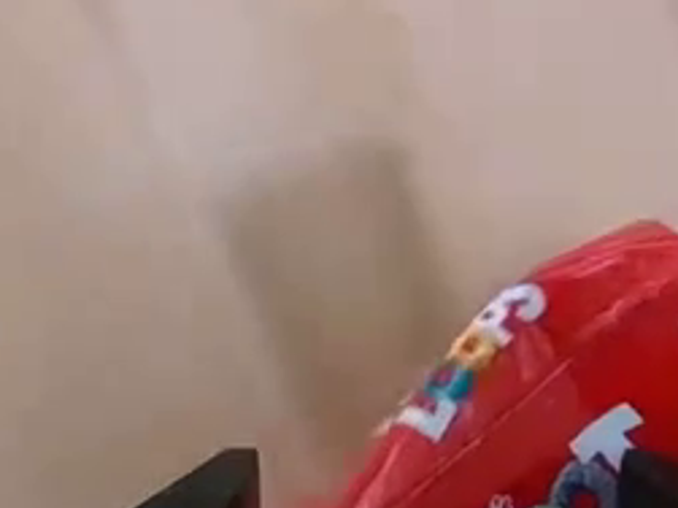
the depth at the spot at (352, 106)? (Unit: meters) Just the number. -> 0.141
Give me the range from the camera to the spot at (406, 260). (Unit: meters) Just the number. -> 0.138
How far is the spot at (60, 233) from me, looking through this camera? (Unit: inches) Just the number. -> 5.4
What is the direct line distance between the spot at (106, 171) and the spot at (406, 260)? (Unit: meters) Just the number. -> 0.049
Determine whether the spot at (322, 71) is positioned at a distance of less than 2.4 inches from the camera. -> No
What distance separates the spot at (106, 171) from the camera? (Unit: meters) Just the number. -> 0.139
